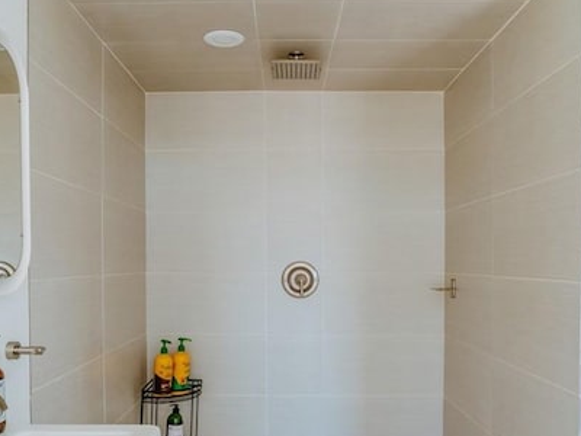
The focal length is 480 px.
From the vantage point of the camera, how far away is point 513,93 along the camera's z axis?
1.57 meters

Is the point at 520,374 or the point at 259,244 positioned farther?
the point at 259,244

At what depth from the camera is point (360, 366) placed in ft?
7.18

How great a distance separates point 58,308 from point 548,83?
151 cm

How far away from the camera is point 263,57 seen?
1.88 meters

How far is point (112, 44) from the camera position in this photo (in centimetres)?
175

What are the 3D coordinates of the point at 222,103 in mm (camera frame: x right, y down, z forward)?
(-320, -531, 2263)

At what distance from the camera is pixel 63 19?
4.68 ft

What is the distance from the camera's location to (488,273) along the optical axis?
1723 mm

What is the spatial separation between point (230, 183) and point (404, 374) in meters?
1.20

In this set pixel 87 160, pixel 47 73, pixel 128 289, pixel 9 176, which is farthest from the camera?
pixel 128 289

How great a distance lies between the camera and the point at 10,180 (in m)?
1.09

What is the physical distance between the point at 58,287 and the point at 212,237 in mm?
936

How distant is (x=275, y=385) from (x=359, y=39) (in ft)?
4.95

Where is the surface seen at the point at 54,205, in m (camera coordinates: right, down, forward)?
(-0.66, -0.03, 1.32)

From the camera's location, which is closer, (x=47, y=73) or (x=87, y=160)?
(x=47, y=73)

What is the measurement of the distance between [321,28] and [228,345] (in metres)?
1.40

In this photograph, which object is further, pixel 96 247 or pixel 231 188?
pixel 231 188

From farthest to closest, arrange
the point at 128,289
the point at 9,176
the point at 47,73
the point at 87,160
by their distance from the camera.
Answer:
1. the point at 128,289
2. the point at 87,160
3. the point at 47,73
4. the point at 9,176

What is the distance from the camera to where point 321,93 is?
7.43 feet

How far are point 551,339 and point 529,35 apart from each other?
0.89m

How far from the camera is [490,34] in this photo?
5.62 feet

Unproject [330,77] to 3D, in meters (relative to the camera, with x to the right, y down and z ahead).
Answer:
(0.17, -0.60, 2.10)
